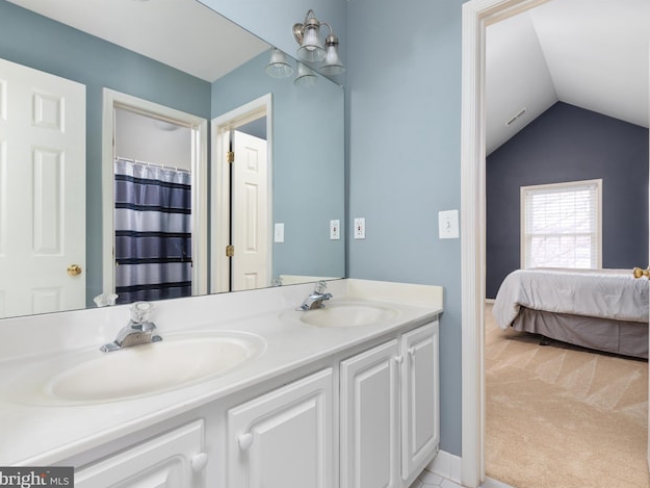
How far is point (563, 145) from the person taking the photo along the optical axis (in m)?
5.58

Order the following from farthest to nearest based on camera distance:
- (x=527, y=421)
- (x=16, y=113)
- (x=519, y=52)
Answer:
(x=519, y=52) > (x=527, y=421) > (x=16, y=113)

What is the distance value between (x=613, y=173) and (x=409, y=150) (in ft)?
17.0

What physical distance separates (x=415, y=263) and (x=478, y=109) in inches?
29.0

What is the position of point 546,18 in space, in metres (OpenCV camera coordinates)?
(2.02, -2.06, 3.16)

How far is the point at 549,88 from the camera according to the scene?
5046 millimetres

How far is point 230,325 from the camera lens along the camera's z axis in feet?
4.13

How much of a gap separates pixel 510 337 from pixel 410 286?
2772 mm

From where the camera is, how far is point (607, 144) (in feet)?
17.0

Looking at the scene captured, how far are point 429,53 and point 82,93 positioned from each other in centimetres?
142

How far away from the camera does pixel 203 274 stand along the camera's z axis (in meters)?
1.29

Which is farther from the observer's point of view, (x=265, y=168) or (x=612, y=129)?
(x=612, y=129)

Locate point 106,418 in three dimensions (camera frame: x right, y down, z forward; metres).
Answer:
(-0.36, 0.29, 0.57)

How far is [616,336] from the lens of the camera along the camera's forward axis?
3144mm

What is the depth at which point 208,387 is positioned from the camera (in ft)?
2.28

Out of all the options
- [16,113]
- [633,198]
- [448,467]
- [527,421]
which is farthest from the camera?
[633,198]

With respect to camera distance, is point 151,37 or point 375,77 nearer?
point 151,37

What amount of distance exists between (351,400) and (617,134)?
20.4 ft

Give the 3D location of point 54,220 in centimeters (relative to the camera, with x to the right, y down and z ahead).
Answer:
(-74, -7, 95)

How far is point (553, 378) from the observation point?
8.85 ft

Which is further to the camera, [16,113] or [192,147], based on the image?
[192,147]

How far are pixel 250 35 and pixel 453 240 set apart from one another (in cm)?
123

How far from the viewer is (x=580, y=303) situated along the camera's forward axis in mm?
3249
